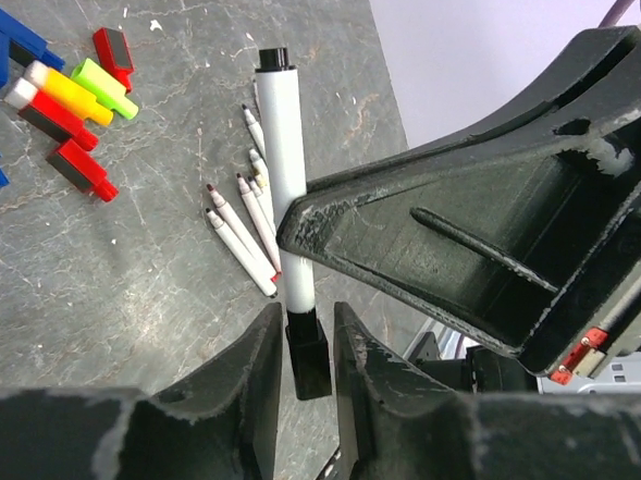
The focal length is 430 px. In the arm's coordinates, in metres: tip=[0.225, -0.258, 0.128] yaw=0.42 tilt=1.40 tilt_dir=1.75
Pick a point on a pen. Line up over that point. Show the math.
Pen: pixel (227, 236)
Where the gripper would land: (306, 310)
Gap right in the image ≈ 0.067 m, after correcting for the viewing angle (in raw pixels, the point is left of the landing spot)
Gap up in the image ≈ 0.085 m
Image right, in the arm's axes = (cos(yaw), sin(yaw)) = (cos(0.42), sin(0.42)) = (0.913, 0.408)
Image up, in the arm's axes = (-sin(yaw), cos(yaw)) = (-0.408, 0.913)
Move = gap right × image right + gap up × image up = 0.067 × (0.913, 0.408) + 0.085 × (-0.408, 0.913) = (0.026, 0.105) m
Target = tip + move = (0.225, -0.258) + (0.026, 0.105) = (0.251, -0.153) m
Length of the move = √(0.026² + 0.105²) = 0.108 m
Lined up already (within 0.02 m)? 0.108 ≥ 0.02, so no
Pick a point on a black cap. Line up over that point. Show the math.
Black cap: pixel (274, 60)
Where the gripper would land: (306, 310)
Gap right in the image ≈ -0.063 m
Gap up in the image ≈ 0.039 m
Image right, in the arm's axes = (cos(yaw), sin(yaw)) = (cos(0.42), sin(0.42)) = (0.913, 0.408)
Image up, in the arm's axes = (-sin(yaw), cos(yaw)) = (-0.408, 0.913)
Move = gap right × image right + gap up × image up = -0.063 × (0.913, 0.408) + 0.039 × (-0.408, 0.913) = (-0.073, 0.010) m
Target = tip + move = (0.225, -0.258) + (-0.073, 0.010) = (0.152, -0.248) m
Length of the move = √((-0.073)² + 0.010²) = 0.074 m
Lined up already (within 0.02 m)? 0.074 ≥ 0.02, so no
